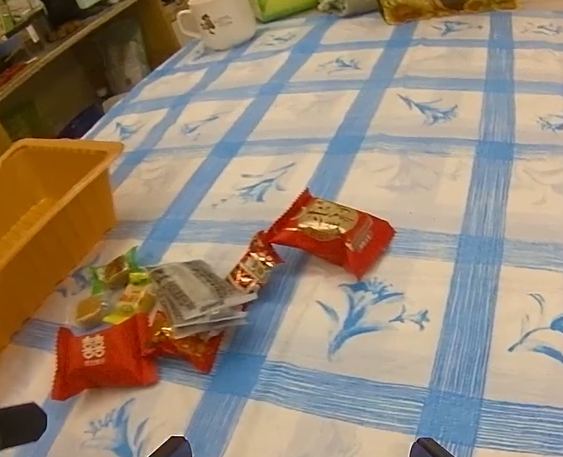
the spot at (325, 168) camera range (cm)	39.8
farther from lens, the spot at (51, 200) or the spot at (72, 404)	spot at (51, 200)
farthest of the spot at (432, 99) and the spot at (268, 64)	spot at (268, 64)
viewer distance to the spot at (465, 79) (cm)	45.5
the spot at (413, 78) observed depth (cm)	47.6
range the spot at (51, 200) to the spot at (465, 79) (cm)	44.3
